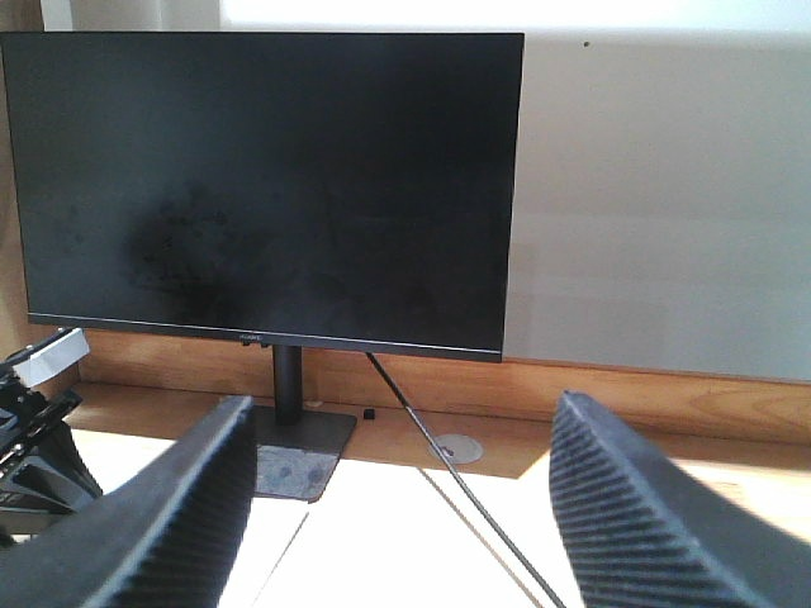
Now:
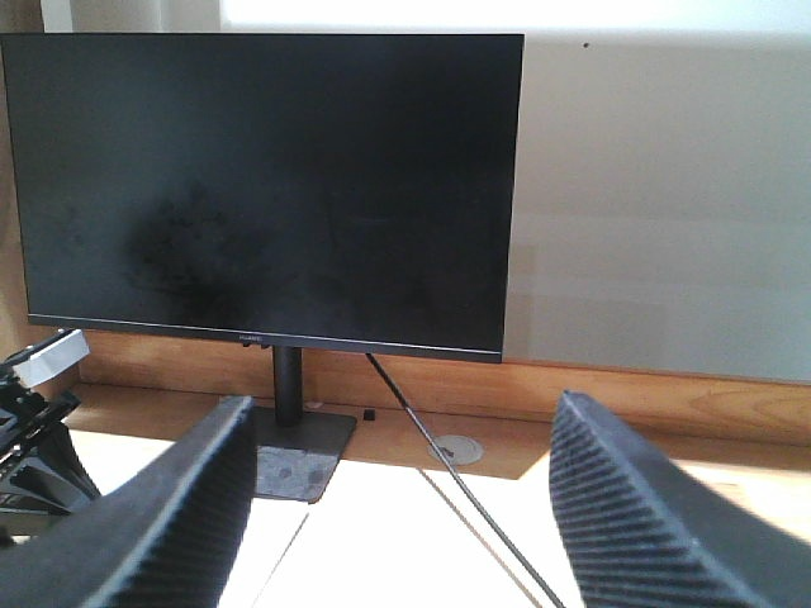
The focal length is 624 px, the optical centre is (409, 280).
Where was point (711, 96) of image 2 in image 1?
[712, 95]
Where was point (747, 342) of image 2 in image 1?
[747, 341]
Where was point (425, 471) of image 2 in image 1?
[425, 470]
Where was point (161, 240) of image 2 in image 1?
[161, 239]
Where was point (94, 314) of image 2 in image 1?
[94, 313]
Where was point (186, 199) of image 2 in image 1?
[186, 198]
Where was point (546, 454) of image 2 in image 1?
[547, 453]
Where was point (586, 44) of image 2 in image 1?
[586, 43]
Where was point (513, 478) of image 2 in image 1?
[514, 477]
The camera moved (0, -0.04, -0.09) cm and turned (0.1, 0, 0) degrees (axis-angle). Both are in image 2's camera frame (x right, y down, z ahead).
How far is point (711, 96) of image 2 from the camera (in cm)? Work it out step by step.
In image 1: (712, 95)
Lens distortion: small
With the camera's turn undone = (712, 95) rotated by (-0.1, 0, 0) degrees = (712, 96)
Parallax in x = 712 - 711 = 1 px, too small to triangulate
Depth ≈ 125.2 cm
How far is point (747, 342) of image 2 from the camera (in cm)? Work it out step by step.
In image 1: (747, 341)
Lens distortion: small
With the camera's turn undone = (747, 341) rotated by (-0.1, 0, 0) degrees = (747, 342)
Parallax in x = 747 - 747 = 0 px, too small to triangulate
Depth ≈ 137.2 cm
